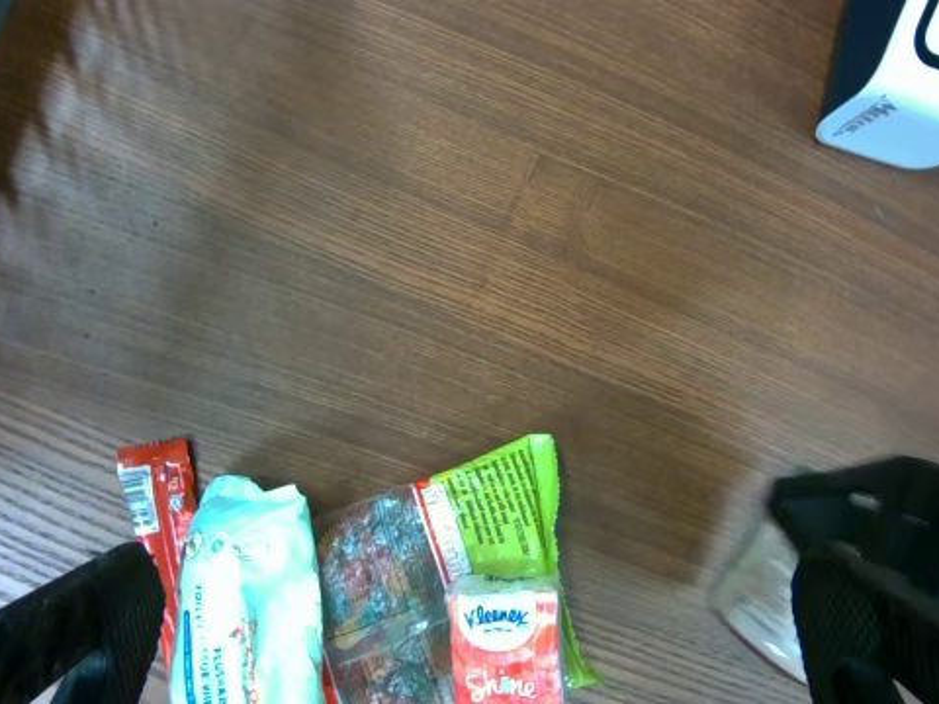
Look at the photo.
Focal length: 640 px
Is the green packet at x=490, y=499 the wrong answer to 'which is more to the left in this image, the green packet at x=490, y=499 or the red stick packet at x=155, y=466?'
yes
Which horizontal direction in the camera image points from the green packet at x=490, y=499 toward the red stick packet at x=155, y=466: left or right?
left
